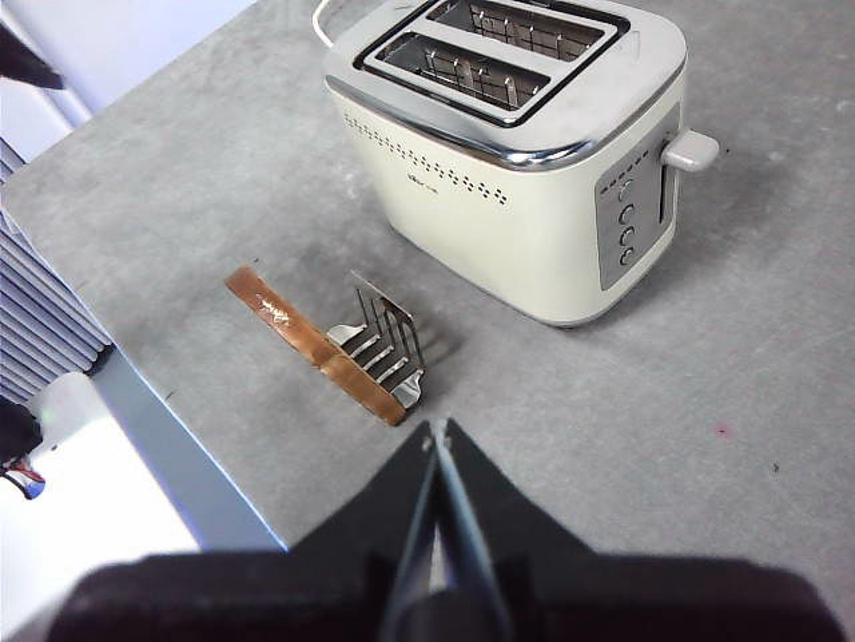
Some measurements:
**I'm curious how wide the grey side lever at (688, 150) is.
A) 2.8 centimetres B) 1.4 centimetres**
A) 2.8 centimetres

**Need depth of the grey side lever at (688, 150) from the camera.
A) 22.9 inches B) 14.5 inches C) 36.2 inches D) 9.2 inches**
B) 14.5 inches

